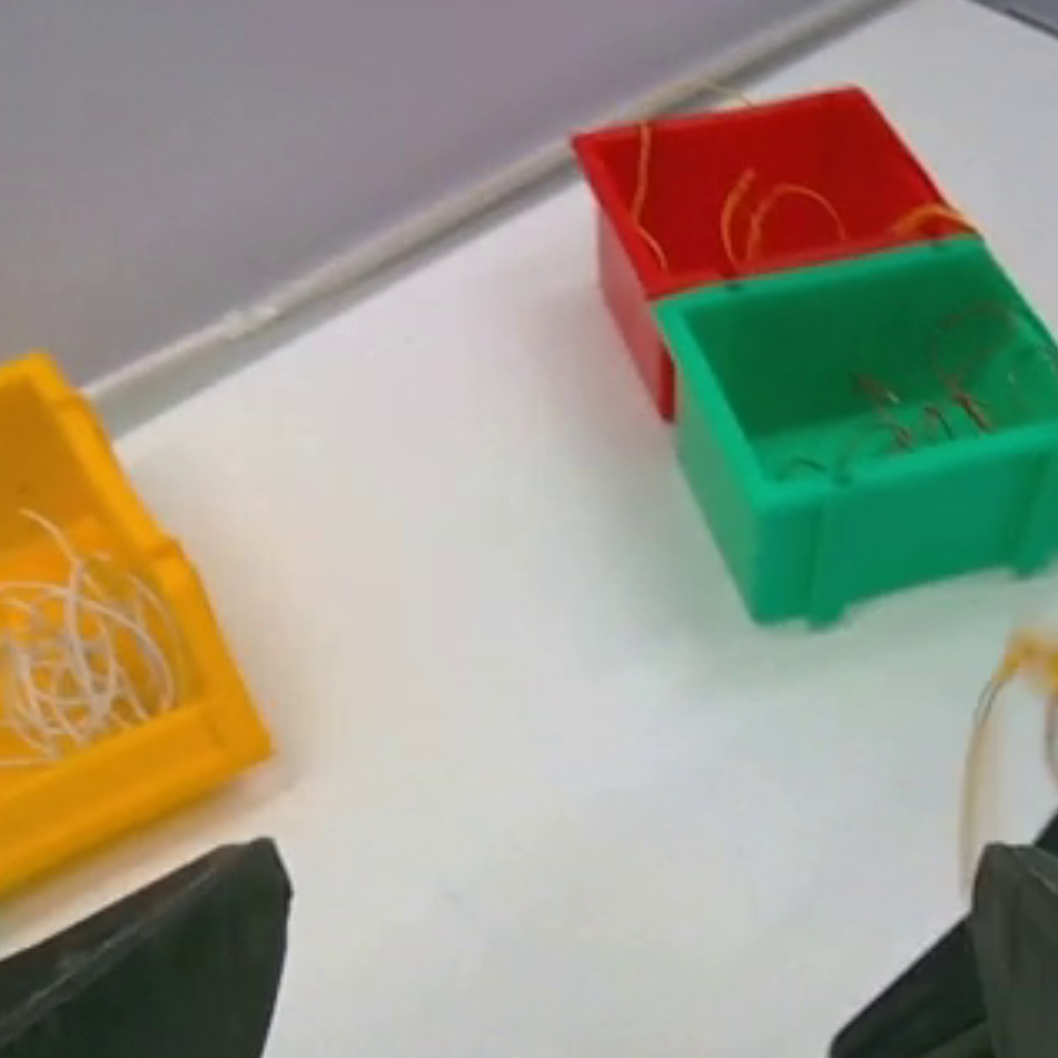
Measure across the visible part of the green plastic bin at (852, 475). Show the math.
Real size ≈ 13.2 cm
Edge pixels: (870, 259), (947, 577)
Apparent size = sqrt((947 - 870)^2 + (577 - 259)^2) = 327 px
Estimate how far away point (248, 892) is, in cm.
13.9
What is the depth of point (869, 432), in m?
0.572
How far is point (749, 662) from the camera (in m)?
0.505
